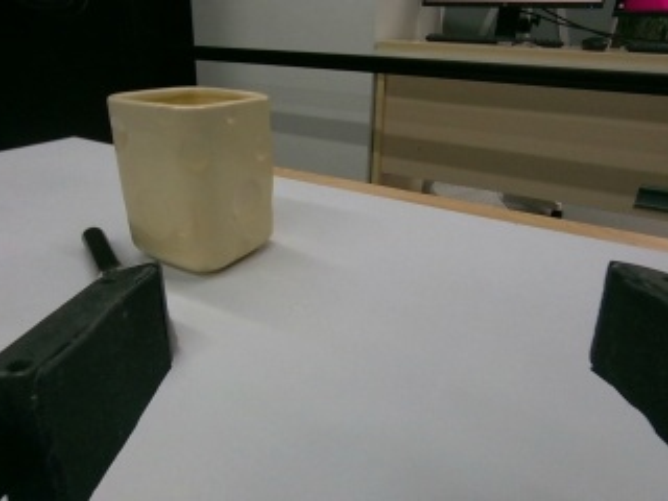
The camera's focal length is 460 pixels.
dist the cup near <193, 176> to the brush handle near <97, 249>? Roughly is fine.
10 centimetres.
For this image, is the camera closer to pixel <660, 153> or not, when compared with the brush handle near <97, 249>? (Y/N)
N.
depth from camera for the cup near <193, 176>
Roughly is fine.
27 centimetres.
Tell me the distance between pixel <385, 21> and pixel <65, 241>. Roughly is fine.
135 centimetres.
